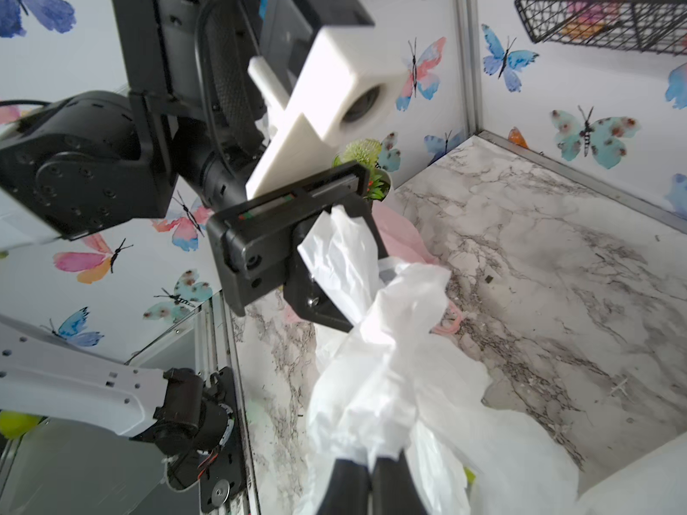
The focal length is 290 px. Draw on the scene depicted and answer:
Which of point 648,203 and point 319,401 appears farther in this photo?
point 648,203

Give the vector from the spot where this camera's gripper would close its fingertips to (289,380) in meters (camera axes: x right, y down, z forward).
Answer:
(-0.098, 0.149, 0.412)

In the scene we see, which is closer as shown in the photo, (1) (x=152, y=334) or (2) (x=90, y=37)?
(2) (x=90, y=37)

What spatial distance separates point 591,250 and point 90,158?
57.4 cm

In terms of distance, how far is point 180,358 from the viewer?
64.4cm

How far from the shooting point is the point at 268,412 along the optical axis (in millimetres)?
490

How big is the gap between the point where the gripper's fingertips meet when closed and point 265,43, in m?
0.130

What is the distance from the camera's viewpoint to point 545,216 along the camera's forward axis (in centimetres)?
48.3

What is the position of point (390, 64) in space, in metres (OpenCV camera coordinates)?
(0.015, -0.056, 0.089)

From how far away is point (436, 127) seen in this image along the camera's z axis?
2.297 ft

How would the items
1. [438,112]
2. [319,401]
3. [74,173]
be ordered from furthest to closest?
1. [438,112]
2. [74,173]
3. [319,401]

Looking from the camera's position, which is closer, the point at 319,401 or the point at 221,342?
the point at 319,401

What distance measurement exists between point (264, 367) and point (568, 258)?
1.780 ft

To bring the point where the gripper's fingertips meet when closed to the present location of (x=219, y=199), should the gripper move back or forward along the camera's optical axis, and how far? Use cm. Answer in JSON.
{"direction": "forward", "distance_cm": 7.8}

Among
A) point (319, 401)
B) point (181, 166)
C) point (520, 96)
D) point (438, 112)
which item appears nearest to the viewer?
point (319, 401)

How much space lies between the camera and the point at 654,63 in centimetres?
35.0

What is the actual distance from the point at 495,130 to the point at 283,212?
2.343ft

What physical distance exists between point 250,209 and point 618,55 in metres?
0.555

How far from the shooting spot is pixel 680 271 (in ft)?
1.163

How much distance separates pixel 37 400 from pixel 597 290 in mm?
669

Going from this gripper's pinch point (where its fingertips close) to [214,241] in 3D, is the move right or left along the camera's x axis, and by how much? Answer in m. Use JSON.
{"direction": "left", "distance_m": 0.063}

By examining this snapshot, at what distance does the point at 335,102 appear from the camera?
0.301ft

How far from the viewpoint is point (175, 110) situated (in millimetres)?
163

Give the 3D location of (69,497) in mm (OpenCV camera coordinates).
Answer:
(-489, 401, 552)

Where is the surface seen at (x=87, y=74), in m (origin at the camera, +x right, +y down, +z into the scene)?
(-0.372, -0.249, 0.445)

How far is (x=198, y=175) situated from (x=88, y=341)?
67.9 cm

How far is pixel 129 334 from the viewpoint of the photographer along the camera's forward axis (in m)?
0.680
